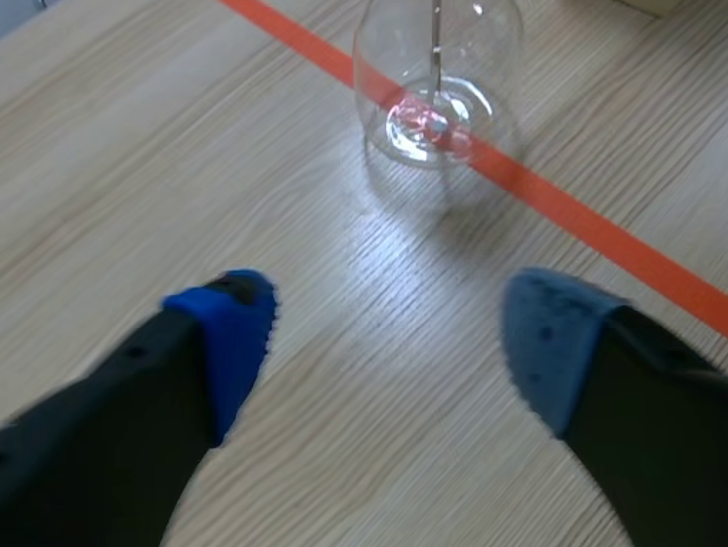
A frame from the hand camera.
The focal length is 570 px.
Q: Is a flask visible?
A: yes
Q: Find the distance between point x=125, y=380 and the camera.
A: The depth is 8.2 cm.
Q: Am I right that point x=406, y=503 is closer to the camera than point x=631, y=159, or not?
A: yes
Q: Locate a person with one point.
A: There isn't a person in this view.
